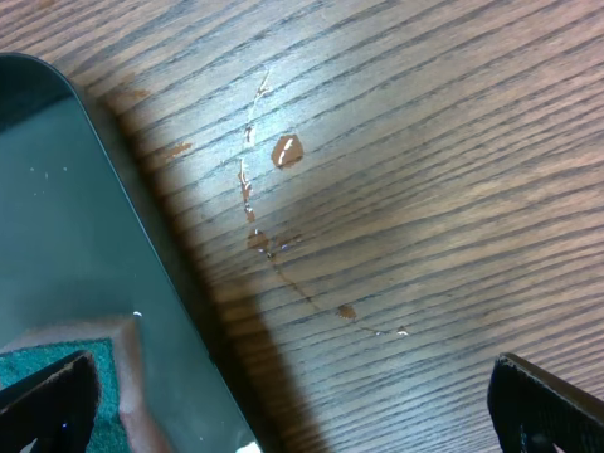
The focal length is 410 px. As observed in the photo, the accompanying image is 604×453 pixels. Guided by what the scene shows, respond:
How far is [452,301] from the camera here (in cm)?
19.0

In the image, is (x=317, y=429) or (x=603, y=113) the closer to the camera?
(x=603, y=113)

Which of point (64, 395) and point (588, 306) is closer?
point (64, 395)

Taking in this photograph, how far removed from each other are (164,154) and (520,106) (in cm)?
15.6

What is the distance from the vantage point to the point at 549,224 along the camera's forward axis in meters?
0.183

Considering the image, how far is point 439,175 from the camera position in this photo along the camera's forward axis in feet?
0.591

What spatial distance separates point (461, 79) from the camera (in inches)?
6.82

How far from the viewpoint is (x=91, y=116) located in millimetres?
152

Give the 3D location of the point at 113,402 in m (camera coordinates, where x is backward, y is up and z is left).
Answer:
(-0.175, -0.077, 0.082)

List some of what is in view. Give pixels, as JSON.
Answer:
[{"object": "sponge", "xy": [105, 360]}]

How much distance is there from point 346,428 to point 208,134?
15.5 cm

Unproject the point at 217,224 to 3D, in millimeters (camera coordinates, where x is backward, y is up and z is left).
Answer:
(-185, 1, 38)

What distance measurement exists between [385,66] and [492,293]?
4.44 inches

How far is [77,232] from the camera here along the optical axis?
18.4 cm

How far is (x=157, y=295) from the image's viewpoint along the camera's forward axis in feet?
0.618

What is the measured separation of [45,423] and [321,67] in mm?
154

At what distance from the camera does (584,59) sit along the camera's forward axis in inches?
6.75
